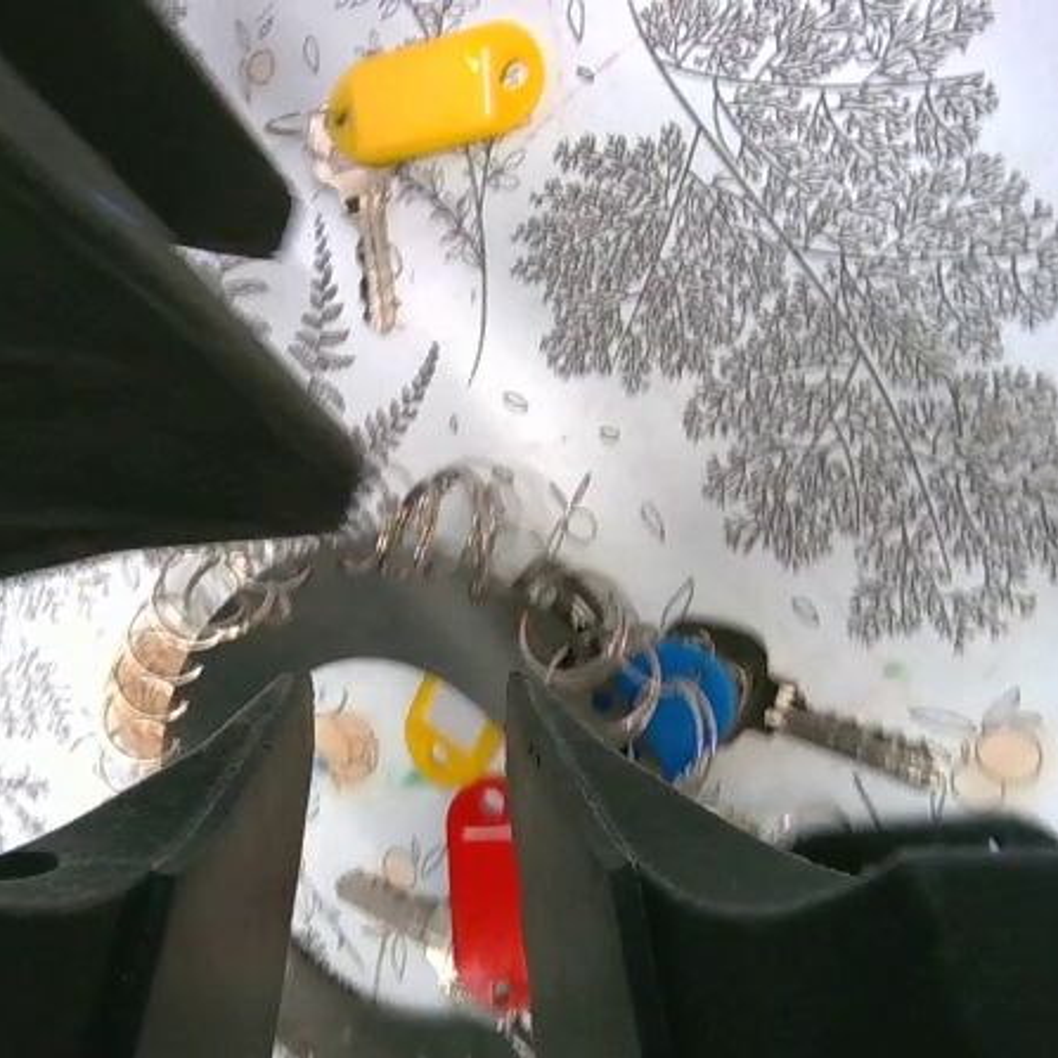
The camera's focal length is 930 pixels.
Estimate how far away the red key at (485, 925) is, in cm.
20.1
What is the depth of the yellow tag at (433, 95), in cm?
20.7
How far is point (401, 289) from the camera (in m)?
0.20
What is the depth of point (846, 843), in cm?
17.2
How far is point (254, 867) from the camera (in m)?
0.10
